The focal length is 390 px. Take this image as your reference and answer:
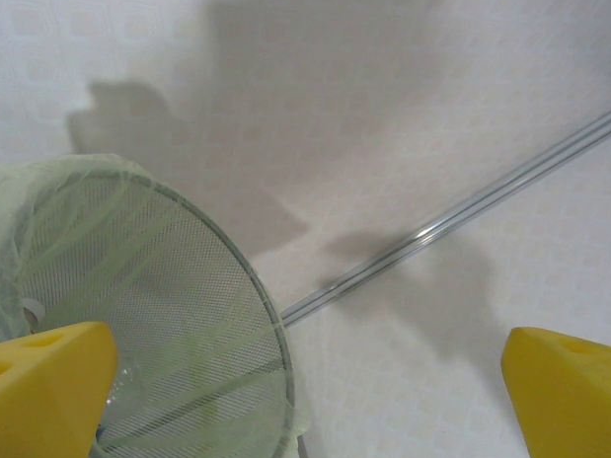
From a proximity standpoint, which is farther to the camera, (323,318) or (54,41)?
(323,318)

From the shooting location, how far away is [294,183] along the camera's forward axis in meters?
0.635

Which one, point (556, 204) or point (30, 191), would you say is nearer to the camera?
point (30, 191)

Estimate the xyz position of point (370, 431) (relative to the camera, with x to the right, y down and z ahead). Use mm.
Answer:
(135, 421, 802)

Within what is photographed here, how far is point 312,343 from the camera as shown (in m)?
0.952

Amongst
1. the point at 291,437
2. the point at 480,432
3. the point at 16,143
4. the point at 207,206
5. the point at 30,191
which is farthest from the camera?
the point at 480,432

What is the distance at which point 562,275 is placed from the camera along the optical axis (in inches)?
28.61

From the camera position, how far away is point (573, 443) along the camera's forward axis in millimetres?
71

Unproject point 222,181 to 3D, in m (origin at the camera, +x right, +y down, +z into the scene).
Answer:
(-0.126, -0.073, 0.586)

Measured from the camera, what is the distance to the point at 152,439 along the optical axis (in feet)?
1.313

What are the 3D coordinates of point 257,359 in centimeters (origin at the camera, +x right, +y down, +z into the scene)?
(-4.9, 13.2, 39.2)

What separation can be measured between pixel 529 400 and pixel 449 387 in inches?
29.92

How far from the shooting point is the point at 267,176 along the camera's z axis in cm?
60.4

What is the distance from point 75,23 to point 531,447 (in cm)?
46.7

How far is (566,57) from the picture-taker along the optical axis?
0.590 meters

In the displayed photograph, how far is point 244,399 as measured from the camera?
0.373 metres

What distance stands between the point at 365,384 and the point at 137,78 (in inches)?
28.75

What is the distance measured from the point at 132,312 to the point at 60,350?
1.293 feet

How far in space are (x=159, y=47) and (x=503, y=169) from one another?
0.692 meters

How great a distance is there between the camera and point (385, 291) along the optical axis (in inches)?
35.53

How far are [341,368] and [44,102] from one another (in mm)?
754

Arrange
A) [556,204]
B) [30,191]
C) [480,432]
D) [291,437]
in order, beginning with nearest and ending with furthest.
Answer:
[30,191]
[291,437]
[480,432]
[556,204]

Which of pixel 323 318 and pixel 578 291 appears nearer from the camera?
pixel 578 291
